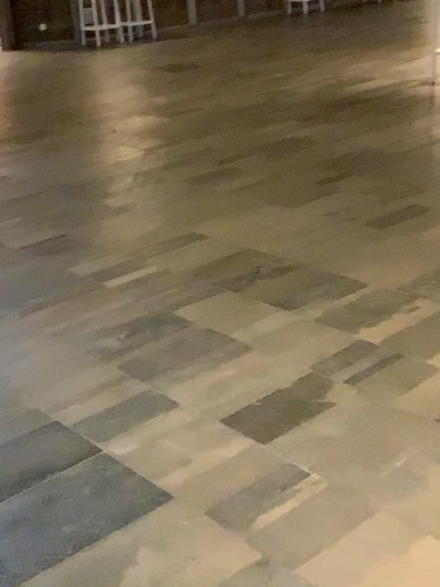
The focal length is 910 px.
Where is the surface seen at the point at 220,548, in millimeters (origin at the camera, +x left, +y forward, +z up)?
(-2, 2373, -635)

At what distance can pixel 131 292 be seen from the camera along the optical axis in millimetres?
4028

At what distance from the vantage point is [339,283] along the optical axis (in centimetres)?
396

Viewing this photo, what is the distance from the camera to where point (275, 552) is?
2341 mm

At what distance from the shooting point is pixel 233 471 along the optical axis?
269cm

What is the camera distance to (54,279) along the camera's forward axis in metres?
4.25

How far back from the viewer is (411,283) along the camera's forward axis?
3887 mm

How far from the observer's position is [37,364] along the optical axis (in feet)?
11.3

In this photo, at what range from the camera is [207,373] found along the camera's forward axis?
327cm

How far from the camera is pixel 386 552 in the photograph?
2.30 m
